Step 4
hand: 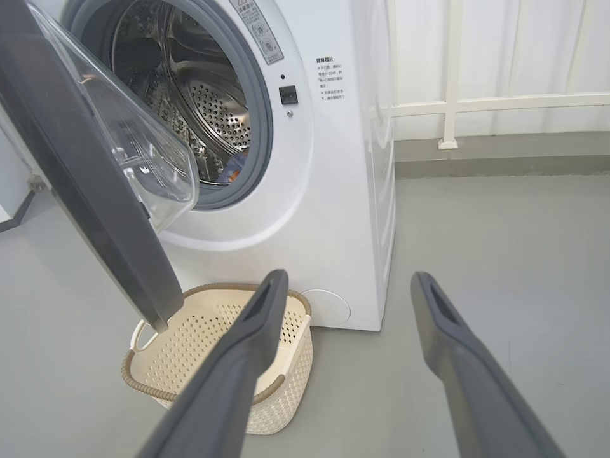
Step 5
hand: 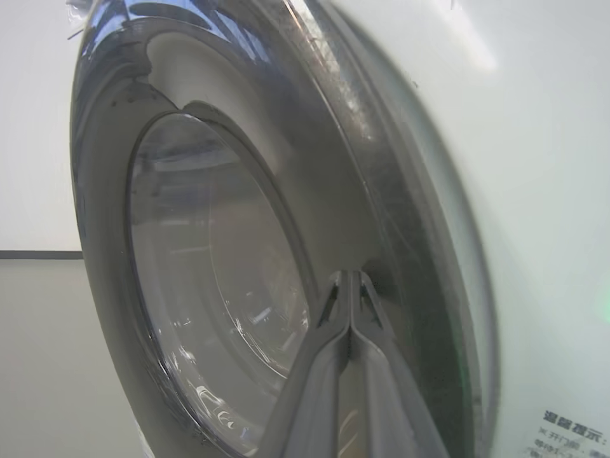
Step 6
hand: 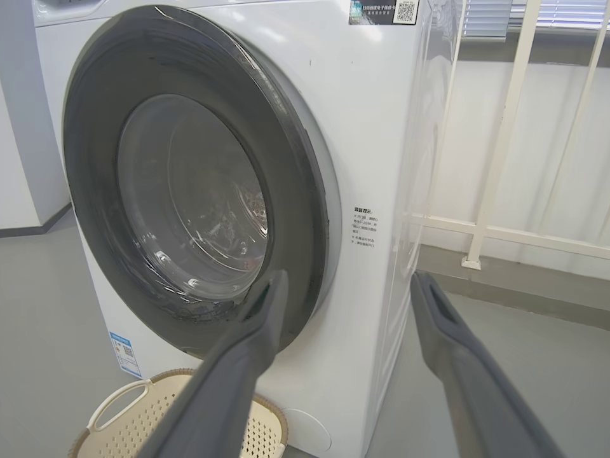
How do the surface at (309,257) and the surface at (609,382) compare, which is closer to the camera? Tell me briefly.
The surface at (309,257), I think.

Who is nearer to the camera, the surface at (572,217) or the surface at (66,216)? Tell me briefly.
The surface at (572,217), it seems.

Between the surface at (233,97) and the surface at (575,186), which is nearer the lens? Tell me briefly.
That would be the surface at (233,97).

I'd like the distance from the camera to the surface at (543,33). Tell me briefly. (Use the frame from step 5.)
I'd estimate 80 millimeters.

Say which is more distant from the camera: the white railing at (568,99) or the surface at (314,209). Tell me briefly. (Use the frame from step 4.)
I'd go with the white railing at (568,99).

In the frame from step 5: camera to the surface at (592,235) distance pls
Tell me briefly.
Depth: 81 millimeters.

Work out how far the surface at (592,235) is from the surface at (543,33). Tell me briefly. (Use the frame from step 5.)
Roughly 60 millimeters in a straight line.

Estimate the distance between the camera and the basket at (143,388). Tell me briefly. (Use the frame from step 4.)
I'd estimate 455 millimeters.

